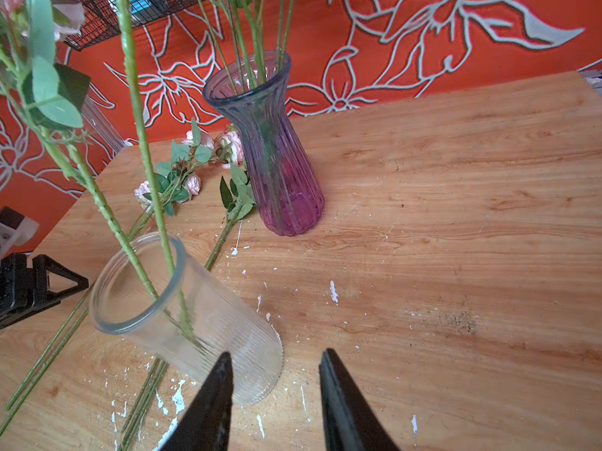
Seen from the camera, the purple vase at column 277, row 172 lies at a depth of 32.3 centimetres.
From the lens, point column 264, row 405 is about 27.6 centimetres away.
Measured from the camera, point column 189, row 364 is 18.7 centimetres away.
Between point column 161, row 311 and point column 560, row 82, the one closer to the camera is point column 161, row 311.
